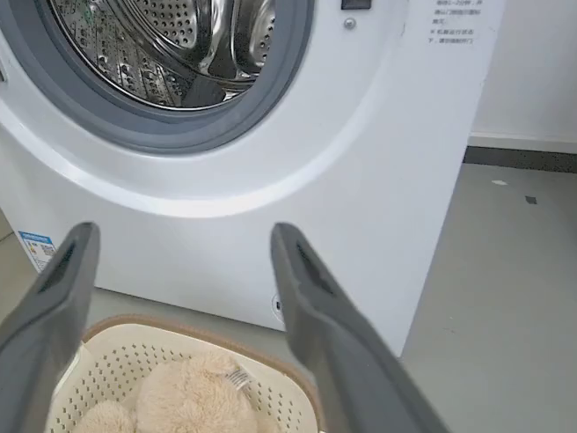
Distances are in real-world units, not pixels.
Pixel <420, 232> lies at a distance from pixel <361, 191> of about 75 millimeters.
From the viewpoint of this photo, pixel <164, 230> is 557 millimeters away.
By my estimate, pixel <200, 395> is 472 millimeters from the camera.
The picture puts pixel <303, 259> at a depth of 102 millimeters.
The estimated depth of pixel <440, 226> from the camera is 467 millimeters.
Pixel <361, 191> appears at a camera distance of 455 millimeters.
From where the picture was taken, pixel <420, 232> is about 477 millimeters away.
